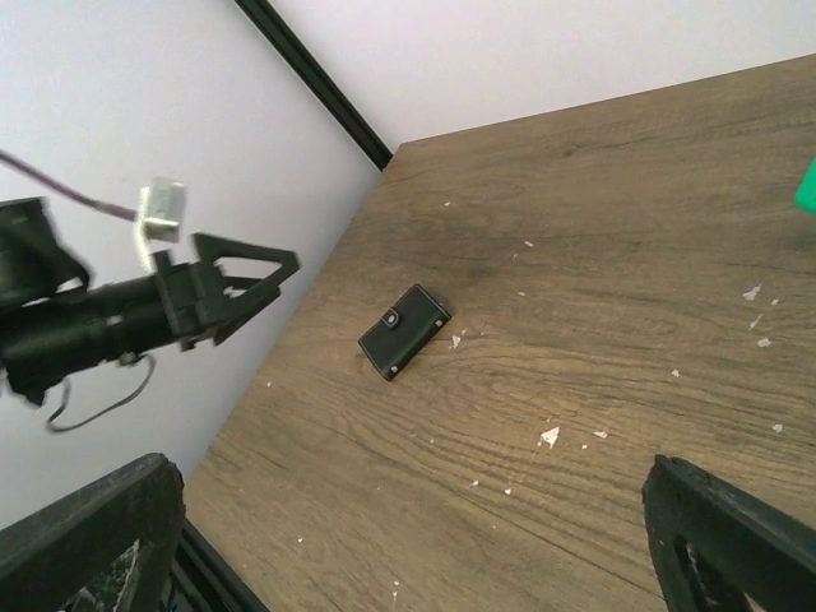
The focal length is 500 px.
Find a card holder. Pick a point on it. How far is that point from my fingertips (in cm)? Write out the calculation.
Where the fingertips would meet: pixel (413, 485), depth ~ 9.5 cm
Card holder: pixel (412, 321), depth ~ 58.6 cm
Ahead = object depth - fingertip depth = 58.6 - 9.5 = 49.1 cm
Right of the fingertips ~ 0.7 cm
Down from the fingertips ~ -1.6 cm
Straight-line distance = sqrt(ahead**2 + right**2 + down**2) = sqrt(49.1**2 + 0.7**2 + (-1.6)**2) = 49.1 cm
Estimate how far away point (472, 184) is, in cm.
71.0
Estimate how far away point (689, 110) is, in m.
0.540
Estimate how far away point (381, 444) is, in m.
0.529
